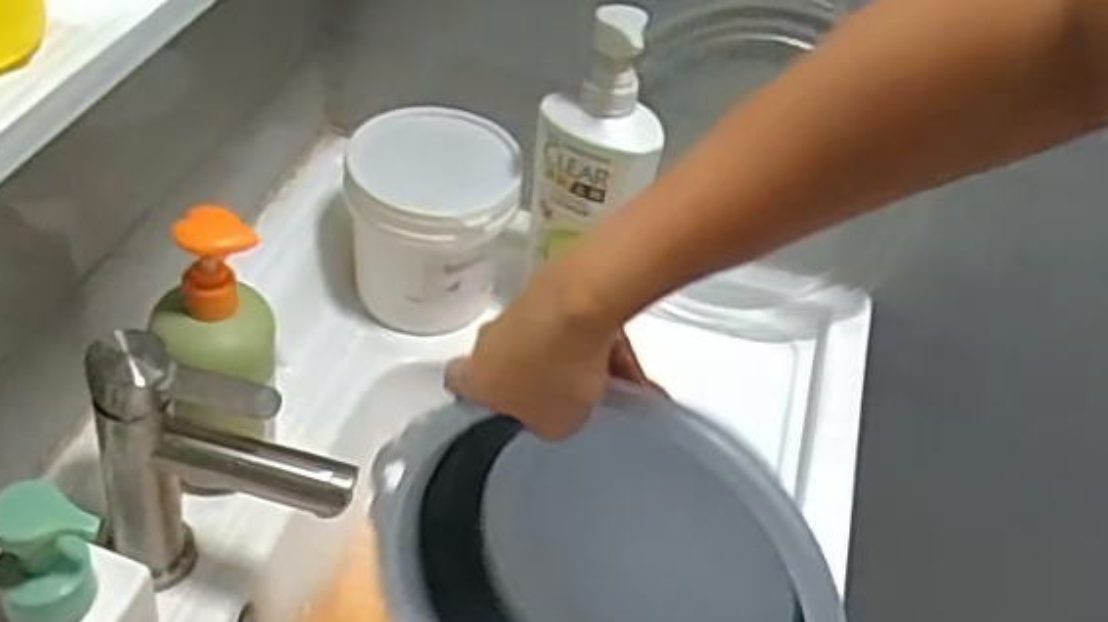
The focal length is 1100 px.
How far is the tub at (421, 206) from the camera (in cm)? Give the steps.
Edges: (433, 106), (433, 335)
True size ≈ 17.0 cm
Size in the image = 335 − 106 = 229 px
Distance from the camera = focal length × true size / size in the image = 1100 × 17.0 / 229 = 81.7 cm
